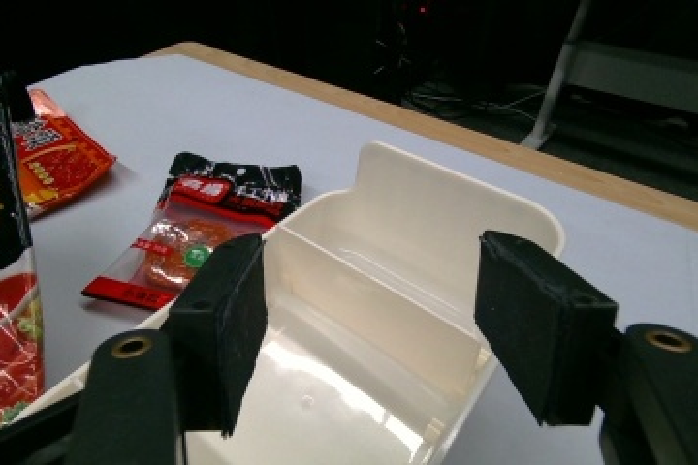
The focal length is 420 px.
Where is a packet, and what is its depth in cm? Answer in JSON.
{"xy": [223, 200], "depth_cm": 33.3}
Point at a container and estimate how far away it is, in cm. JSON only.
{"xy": [379, 363], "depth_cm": 23.8}
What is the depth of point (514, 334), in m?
0.08
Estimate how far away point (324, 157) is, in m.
0.40
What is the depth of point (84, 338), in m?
0.26
